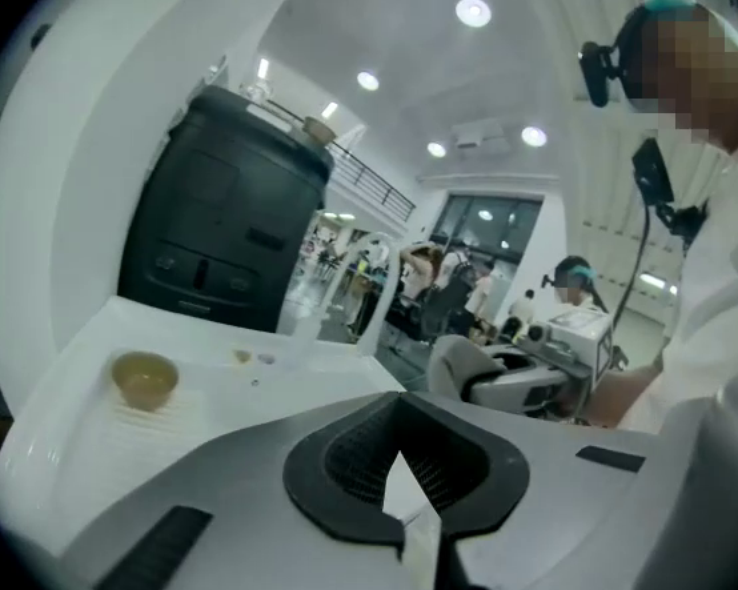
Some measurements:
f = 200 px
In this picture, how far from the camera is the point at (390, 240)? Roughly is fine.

0.3 m

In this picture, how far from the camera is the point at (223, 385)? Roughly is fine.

0.4 m

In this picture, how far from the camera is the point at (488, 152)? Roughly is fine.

3.7 m

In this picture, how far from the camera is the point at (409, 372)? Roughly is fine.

1.9 m

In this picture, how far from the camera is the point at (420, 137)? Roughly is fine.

4.5 m

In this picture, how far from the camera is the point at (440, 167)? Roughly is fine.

5.3 m

